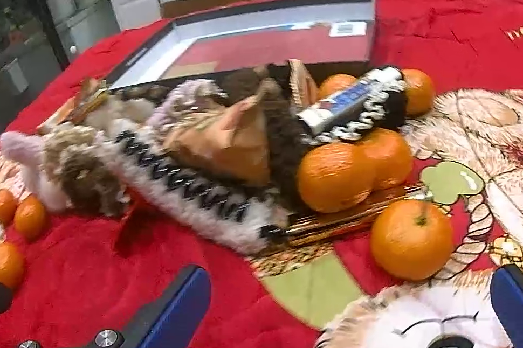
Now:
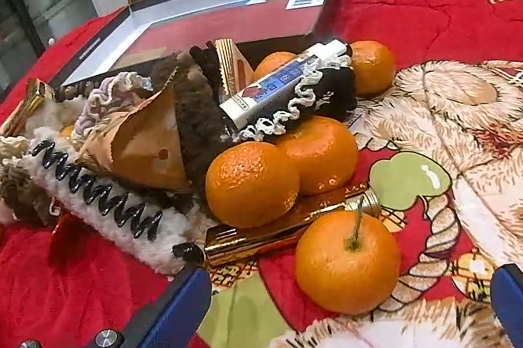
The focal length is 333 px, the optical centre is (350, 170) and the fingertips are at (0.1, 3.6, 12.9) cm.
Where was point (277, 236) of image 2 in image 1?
[351, 221]
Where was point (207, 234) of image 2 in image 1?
[288, 219]
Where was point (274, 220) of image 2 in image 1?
[349, 208]
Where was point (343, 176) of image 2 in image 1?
[402, 176]
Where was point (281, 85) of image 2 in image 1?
[351, 101]
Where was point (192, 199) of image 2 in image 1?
[266, 193]
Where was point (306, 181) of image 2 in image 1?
[378, 178]
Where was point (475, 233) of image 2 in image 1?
[505, 222]
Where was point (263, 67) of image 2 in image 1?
[328, 86]
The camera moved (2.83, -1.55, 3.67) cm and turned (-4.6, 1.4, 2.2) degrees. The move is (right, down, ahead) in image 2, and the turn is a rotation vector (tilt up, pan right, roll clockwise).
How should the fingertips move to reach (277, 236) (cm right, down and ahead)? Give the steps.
Same point in image 1: (351, 221)
Lens distortion: small
With the camera's turn undone = (351, 221) rotated by (4.6, -1.4, -2.2) degrees = (344, 194)
Disparity in x = 344 - 277 = 67 px
Pixels from centre = 344 - 350 = -6 px
Depth = (focal length * move right - pixels from centre * move ahead) / disparity = (333 * 2.83 - (-6) * 3.67) / 67 = (942.39 - (-22.02)) / 67 = 964.41 / 67 = 14.4 cm
Right of the camera = (x - centre x) * depth / focal length = (277 - 350) * 14.4 / 333 = -3.2 cm
Down from the camera = (y - centre y) * depth / focal length = (236 - 170) * 14.4 / 333 = 2.9 cm
Offset = (right, down, depth) - fingertips = (-3.2, 2.9, 14.4) - (0.1, 3.6, 12.9) = (-3.3, -0.7, 1.5) cm
Between the fingers? no
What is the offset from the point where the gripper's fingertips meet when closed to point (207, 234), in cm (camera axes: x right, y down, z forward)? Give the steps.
Same point in image 1: (288, 219)
Lens distortion: too large to triangulate
Depth: about 14.0 cm
Right of the camera: about -6.5 cm
Down from the camera: about 2.9 cm
Offset = (right, down, depth) - fingertips = (-6.5, 2.9, 14.0) - (0.1, 3.6, 12.9) = (-6.6, -0.7, 1.1) cm
Between the fingers? no
